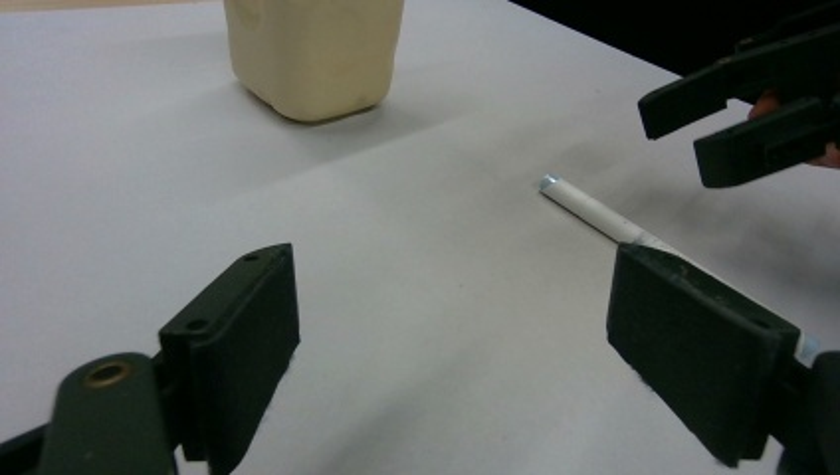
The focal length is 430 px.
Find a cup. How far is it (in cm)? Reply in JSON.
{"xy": [315, 52], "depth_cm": 22.4}
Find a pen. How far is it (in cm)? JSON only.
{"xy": [597, 210], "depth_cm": 23.5}
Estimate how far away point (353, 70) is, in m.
0.249
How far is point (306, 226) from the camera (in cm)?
19.9
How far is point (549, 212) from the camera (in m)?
0.243
